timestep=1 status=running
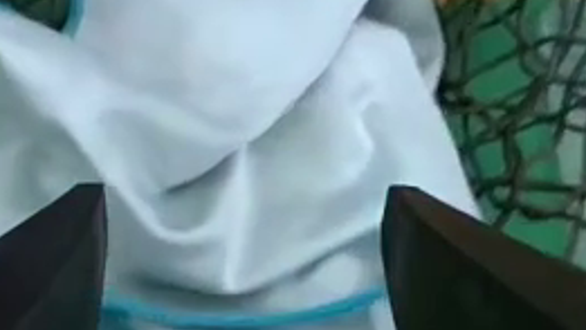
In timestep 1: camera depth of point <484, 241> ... 3.5 in
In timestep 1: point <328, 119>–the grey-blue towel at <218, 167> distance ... 1.7 in
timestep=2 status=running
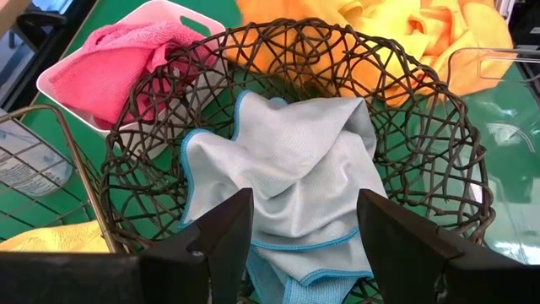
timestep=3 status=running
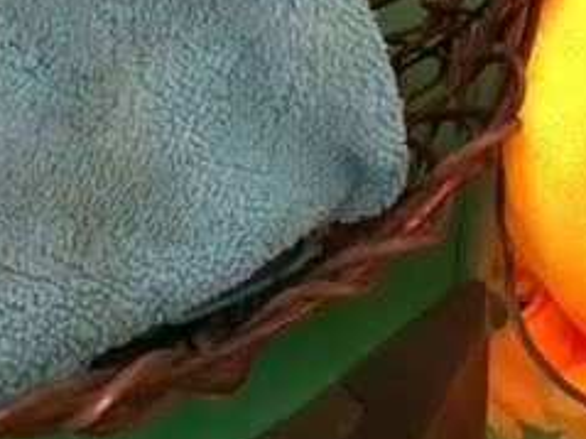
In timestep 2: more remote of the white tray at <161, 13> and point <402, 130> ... the white tray at <161, 13>
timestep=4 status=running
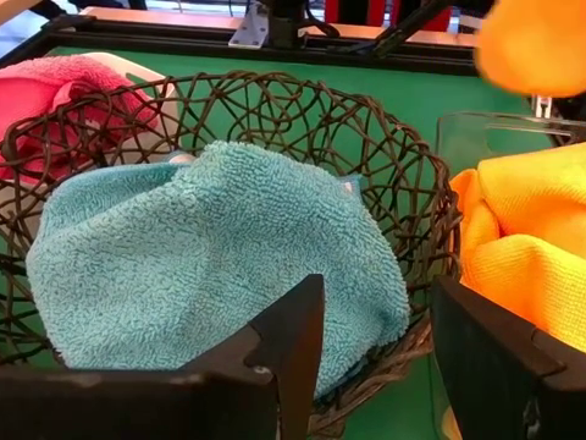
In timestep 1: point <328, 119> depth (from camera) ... 9.9 in
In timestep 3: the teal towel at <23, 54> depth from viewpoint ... 6.9 in
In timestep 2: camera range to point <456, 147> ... 9.7 in
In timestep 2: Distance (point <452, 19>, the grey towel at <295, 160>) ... 14.1 in
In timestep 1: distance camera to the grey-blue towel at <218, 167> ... 9.1 in
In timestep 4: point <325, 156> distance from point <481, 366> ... 12.6 in
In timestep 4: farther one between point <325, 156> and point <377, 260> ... point <325, 156>
